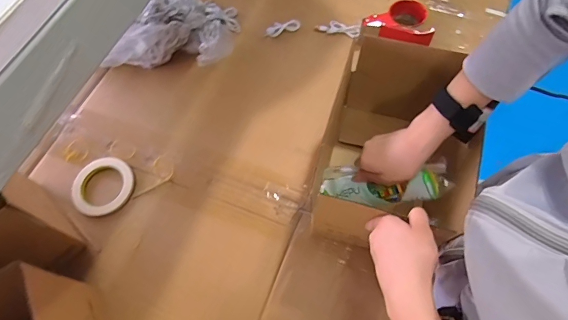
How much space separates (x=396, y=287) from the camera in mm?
361

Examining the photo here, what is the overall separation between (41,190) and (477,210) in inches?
27.35

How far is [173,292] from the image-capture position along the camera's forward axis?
61.2 centimetres

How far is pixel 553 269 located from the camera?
9.51 inches

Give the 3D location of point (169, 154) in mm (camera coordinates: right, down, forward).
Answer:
(-215, -10, 715)

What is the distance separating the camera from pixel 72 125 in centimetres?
76.3

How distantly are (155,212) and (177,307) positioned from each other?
0.171 meters

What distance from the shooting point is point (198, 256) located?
2.086 ft

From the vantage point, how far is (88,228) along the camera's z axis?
66.4 cm

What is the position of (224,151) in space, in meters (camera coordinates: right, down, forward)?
(-0.110, -0.017, 0.710)

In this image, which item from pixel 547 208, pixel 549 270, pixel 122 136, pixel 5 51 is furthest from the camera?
pixel 122 136

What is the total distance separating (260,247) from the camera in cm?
62.8

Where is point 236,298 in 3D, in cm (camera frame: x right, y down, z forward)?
(-7.5, 21.7, 60.0)

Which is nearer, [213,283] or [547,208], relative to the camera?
[547,208]

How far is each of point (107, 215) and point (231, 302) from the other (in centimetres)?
27.5

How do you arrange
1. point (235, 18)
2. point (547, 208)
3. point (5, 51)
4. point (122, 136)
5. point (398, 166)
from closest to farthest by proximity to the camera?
point (5, 51) → point (547, 208) → point (398, 166) → point (122, 136) → point (235, 18)

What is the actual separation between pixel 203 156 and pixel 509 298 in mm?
550

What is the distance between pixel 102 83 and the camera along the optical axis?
2.644 feet

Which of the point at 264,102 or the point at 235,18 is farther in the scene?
the point at 235,18

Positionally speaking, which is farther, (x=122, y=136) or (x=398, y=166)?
(x=122, y=136)

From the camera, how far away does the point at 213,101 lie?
76.9 centimetres

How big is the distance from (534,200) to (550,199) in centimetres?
1.7

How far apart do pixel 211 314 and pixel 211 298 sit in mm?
24
